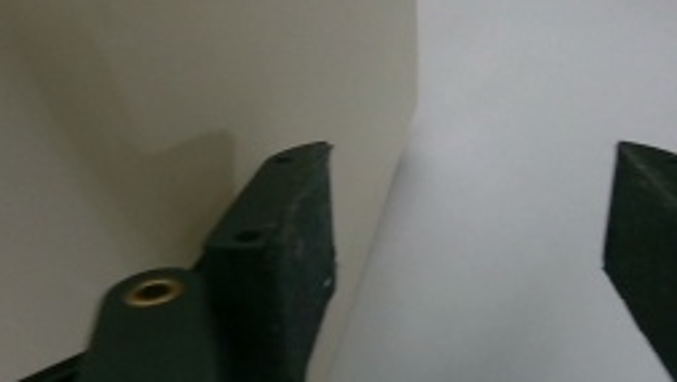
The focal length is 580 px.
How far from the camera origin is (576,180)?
23.5 centimetres

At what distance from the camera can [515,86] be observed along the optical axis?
0.288 metres

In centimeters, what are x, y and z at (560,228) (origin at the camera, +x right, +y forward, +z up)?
(8.7, 21.7, -1.5)

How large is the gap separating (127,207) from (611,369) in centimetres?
15.2

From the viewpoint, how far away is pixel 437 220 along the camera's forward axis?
228 mm

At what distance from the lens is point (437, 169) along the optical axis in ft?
0.817

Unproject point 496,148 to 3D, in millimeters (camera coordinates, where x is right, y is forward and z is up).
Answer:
(71, 256, 19)

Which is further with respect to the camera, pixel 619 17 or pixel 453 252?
pixel 619 17

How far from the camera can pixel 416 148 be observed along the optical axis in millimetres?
262

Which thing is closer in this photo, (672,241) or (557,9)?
(672,241)

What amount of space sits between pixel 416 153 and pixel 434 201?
0.105ft

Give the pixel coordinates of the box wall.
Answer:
(129, 84)

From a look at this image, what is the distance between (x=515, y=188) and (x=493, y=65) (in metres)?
0.095

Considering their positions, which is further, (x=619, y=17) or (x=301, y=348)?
(x=619, y=17)

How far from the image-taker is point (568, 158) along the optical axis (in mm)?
245

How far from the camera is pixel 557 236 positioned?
0.702 feet

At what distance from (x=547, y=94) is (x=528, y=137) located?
37 mm

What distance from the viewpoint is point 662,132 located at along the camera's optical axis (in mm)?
252
